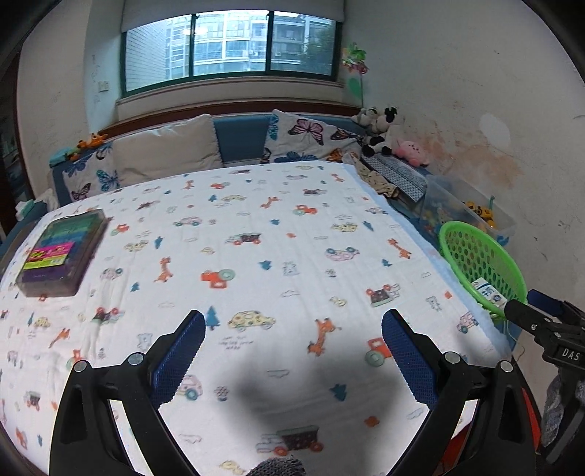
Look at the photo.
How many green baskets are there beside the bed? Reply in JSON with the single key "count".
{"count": 1}
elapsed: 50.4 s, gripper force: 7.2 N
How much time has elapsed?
50.4 s
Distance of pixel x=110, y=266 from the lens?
About 11.2 inches.
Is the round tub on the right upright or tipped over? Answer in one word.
Upright
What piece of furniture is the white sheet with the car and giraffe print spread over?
a bed
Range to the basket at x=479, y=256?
Roughly 16.9 inches.
